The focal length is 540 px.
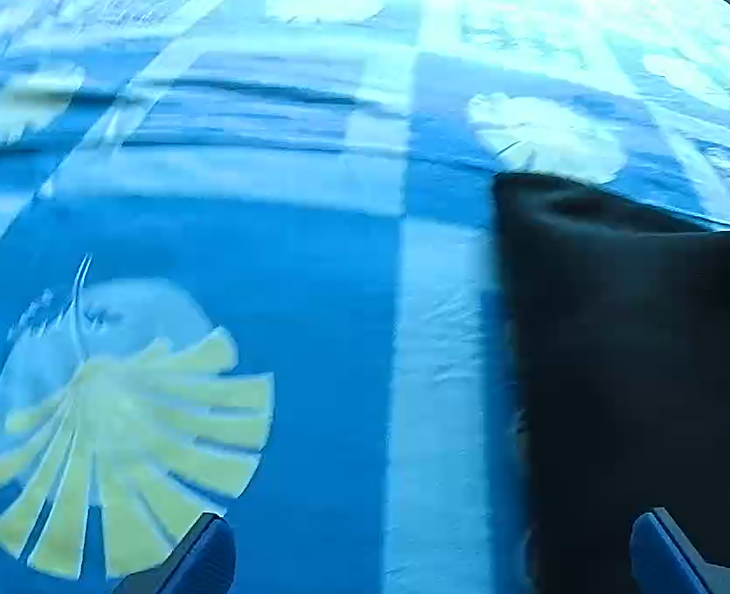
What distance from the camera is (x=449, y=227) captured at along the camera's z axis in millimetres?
273

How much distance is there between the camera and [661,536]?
0.286 ft

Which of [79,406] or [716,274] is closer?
[79,406]

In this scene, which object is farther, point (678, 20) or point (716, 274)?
point (678, 20)

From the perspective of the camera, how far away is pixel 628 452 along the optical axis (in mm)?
171

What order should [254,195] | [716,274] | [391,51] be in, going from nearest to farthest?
1. [716,274]
2. [254,195]
3. [391,51]

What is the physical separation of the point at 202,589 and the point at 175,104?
331mm

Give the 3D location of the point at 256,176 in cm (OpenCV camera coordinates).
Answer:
(-6.0, -6.7, 28.9)

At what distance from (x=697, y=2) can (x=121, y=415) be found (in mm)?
1423

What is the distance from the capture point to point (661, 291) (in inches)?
8.53

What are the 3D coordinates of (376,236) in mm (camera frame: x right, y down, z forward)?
(5, -29, 263)

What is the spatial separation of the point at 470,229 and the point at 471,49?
27.2 centimetres

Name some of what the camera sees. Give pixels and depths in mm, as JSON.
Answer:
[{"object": "bed", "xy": [259, 373], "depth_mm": 205}]

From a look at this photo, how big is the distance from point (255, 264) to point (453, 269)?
9.2 cm

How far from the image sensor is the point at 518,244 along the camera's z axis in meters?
0.249

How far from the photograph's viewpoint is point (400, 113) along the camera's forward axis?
1.149ft

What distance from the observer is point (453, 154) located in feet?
1.054

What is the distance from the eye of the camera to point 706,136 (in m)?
0.421
